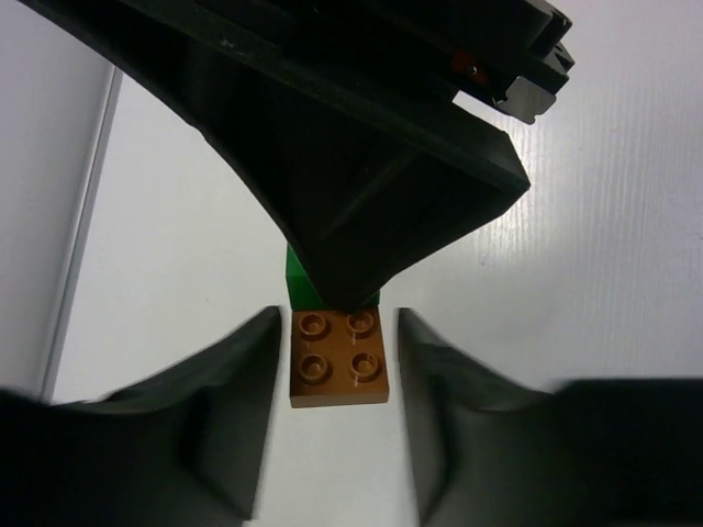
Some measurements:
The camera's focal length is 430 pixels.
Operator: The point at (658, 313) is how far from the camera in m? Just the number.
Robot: 0.274
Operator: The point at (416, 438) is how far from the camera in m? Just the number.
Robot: 0.102
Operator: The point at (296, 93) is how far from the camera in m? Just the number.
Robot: 0.084
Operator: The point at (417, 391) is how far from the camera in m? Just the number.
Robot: 0.097
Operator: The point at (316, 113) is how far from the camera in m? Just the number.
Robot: 0.087
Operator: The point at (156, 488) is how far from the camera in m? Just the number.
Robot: 0.063
